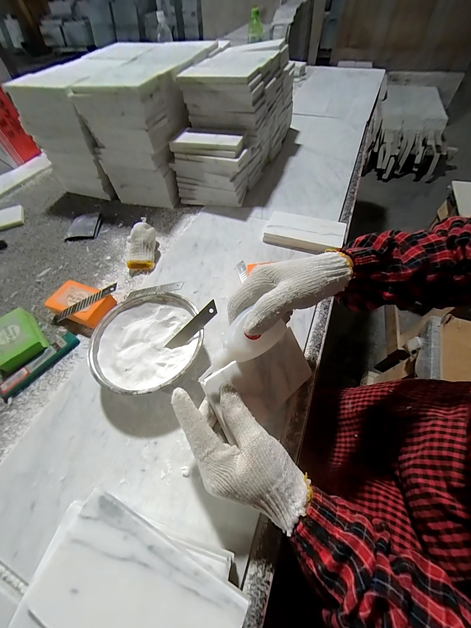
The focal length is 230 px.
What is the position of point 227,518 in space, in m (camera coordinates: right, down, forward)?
(-0.008, 0.215, 0.246)

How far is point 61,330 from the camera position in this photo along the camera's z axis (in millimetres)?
394

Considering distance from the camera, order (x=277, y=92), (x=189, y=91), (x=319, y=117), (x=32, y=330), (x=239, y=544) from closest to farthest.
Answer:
(x=239, y=544), (x=32, y=330), (x=189, y=91), (x=277, y=92), (x=319, y=117)

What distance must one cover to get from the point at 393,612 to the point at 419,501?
0.588 feet

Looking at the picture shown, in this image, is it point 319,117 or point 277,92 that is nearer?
point 277,92

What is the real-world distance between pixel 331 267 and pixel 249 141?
44.5 centimetres

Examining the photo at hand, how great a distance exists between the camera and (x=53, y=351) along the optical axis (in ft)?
1.186

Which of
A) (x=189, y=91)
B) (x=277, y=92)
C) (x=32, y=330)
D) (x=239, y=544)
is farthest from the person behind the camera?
(x=277, y=92)

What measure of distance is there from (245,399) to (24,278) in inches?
20.43

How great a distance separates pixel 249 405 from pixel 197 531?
134mm

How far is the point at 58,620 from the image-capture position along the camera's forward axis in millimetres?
166

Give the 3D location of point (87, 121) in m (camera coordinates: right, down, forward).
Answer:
(-0.309, -0.401, 0.488)

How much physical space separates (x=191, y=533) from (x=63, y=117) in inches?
29.92

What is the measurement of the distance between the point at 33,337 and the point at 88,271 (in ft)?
0.555

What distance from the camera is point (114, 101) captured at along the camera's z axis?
0.435m

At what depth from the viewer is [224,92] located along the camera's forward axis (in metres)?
0.467

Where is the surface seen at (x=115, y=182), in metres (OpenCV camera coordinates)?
(-0.300, -0.327, 0.584)

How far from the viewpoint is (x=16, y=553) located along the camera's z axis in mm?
238

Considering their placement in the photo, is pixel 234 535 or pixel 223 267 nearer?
pixel 234 535

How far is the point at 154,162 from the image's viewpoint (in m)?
0.506

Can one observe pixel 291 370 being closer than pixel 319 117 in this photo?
Yes

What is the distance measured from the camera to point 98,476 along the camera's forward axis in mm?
271

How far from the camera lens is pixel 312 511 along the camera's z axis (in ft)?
0.674
